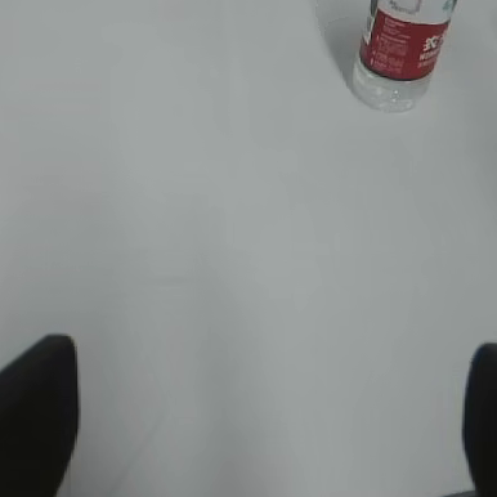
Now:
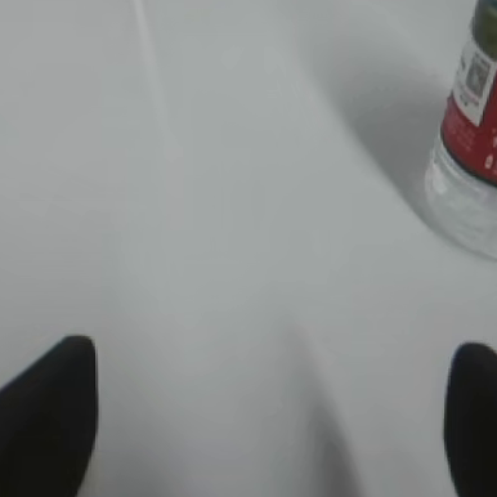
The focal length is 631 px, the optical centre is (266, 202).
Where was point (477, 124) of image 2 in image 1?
[368, 44]
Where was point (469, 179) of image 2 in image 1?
[366, 70]
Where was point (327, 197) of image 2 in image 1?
[308, 76]
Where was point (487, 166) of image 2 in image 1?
[371, 63]
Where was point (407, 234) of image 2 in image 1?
[342, 95]
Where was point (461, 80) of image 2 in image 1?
[365, 25]
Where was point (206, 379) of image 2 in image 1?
[245, 139]
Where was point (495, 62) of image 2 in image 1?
[373, 18]
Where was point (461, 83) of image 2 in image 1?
[365, 26]
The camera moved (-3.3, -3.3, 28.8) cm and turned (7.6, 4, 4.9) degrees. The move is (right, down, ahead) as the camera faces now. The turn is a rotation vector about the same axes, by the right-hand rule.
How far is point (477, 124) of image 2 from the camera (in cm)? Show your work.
Match in image 1: (368, 44)
Lens distortion: small
With the camera's turn undone = (368, 44) rotated by (-7.6, -4, -4.9) degrees = (311, 125)
Disparity in x = 311 - 477 = -166 px
Pixels from centre = 311 - 266 = 45 px
Depth = (focal length * move right - pixels from centre * move ahead) / disparity = (631 * (-3.3) - 45 * 28.8) / (-166) = (-2082.3 - 1296) / (-166) = -3378.3 / (-166) = 20.4 cm
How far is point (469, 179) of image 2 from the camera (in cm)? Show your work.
Match in image 1: (366, 70)
Lens distortion: small
With the camera's turn undone = (366, 70) rotated by (-7.6, -4, -4.9) degrees = (312, 150)
Disparity in x = 312 - 469 = -157 px
Pixels from centre = 312 - 266 = 46 px
Depth = (focal length * move right - pixels from centre * move ahead) / disparity = (631 * (-3.3) - 46 * 28.8) / (-157) = (-2082.3 - 1324.8) / (-157) = -3407.1 / (-157) = 21.7 cm
